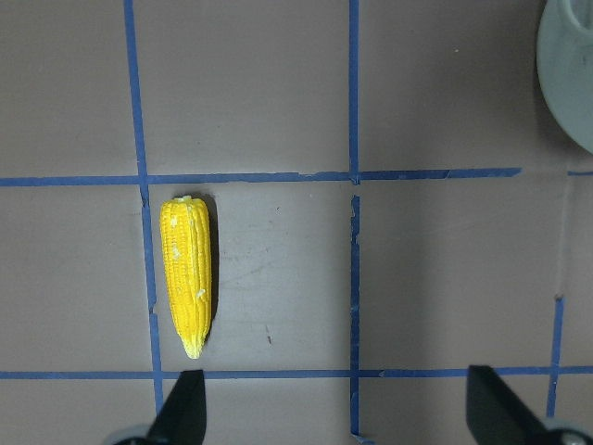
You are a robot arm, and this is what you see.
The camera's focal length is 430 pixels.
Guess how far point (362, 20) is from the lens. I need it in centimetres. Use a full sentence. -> Looking through the camera, point (362, 20) is about 45.4 centimetres away.
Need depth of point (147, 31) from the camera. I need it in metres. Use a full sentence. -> From where the picture was taken, point (147, 31) is about 0.460 metres away.
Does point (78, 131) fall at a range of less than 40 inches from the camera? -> yep
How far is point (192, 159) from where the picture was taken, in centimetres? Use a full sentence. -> Relative to the camera, point (192, 159) sits at a depth of 48.3 centimetres.
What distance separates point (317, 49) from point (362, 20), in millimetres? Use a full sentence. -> Point (317, 49) and point (362, 20) are 56 millimetres apart.
